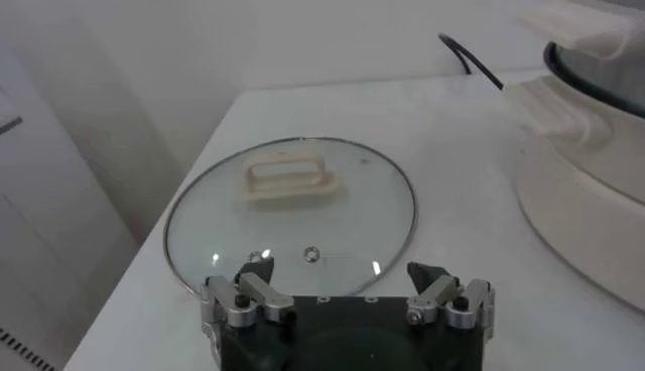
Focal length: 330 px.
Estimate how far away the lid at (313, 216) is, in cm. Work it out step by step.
Actual size ≈ 27.4 cm
Opposite edges: (169, 216), (415, 216)
Apparent size = 415 − 169 = 246 px
Depth = focal length × actual size / apparent size = 330 × 27.4 / 246 = 36.8 cm
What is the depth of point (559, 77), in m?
0.249
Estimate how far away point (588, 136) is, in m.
0.221
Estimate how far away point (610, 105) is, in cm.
21.0
